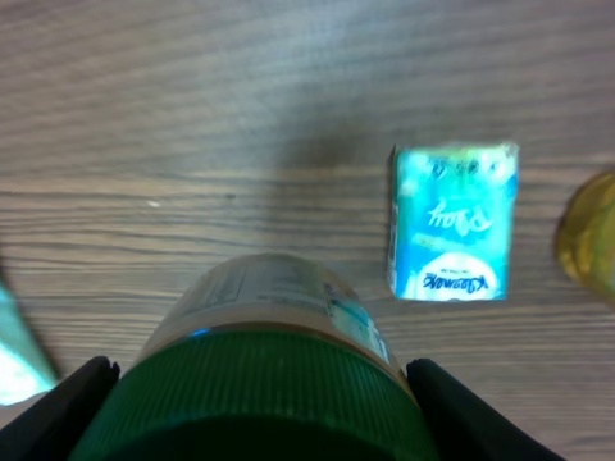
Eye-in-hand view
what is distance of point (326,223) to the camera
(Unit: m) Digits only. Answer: 0.224
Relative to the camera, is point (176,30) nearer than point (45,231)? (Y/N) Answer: Y.
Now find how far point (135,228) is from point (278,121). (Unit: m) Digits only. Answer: 0.101
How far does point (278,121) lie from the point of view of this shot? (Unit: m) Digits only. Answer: 0.210
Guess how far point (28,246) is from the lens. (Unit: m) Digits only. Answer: 0.234
